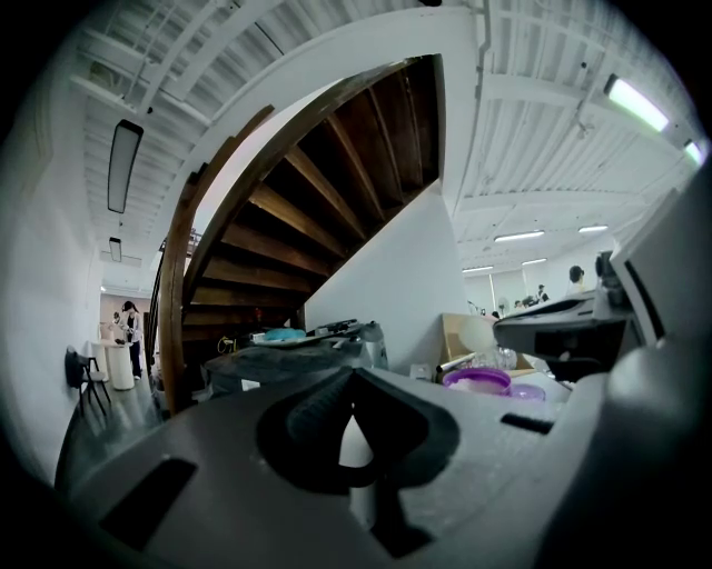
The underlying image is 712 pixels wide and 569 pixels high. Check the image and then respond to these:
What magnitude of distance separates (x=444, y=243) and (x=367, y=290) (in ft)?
2.952

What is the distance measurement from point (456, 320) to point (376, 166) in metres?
1.419

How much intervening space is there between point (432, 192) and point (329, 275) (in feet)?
4.686

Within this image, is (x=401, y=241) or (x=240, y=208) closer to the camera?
(x=240, y=208)

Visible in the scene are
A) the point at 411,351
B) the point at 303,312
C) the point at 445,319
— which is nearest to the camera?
the point at 445,319

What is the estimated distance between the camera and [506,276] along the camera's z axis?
469.7cm

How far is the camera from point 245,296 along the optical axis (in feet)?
4.209

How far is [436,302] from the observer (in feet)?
4.843

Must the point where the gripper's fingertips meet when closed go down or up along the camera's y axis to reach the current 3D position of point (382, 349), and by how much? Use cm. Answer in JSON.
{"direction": "down", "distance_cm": 44.2}

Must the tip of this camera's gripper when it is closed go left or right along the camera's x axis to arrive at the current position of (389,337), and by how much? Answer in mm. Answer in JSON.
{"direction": "right", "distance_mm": 360}

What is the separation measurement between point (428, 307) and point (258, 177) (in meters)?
1.601

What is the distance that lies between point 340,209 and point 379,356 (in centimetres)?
110.9

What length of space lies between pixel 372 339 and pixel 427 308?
697 millimetres

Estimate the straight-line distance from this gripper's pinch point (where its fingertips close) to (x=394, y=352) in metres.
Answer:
1.612

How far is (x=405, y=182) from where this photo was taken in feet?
4.769

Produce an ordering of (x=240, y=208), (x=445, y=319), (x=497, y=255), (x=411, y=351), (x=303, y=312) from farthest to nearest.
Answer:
1. (x=497, y=255)
2. (x=303, y=312)
3. (x=411, y=351)
4. (x=445, y=319)
5. (x=240, y=208)

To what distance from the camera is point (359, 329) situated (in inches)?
45.69

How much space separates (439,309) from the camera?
1.461 metres

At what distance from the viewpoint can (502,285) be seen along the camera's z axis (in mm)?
4744

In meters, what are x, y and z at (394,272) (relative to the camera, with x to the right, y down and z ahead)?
(0.413, -0.117, 1.611)

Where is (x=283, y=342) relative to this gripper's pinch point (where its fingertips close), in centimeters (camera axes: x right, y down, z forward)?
(-27.8, 17.5, 50.0)

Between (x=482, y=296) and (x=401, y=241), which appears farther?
(x=482, y=296)

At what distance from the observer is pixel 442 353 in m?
1.222

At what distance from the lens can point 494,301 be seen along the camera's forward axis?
15.880 ft

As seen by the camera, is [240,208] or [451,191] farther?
[451,191]

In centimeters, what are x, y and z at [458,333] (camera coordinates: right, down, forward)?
(86.4, 40.1, 119.5)

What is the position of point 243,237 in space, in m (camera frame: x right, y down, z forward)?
(-0.645, -0.281, 0.870)
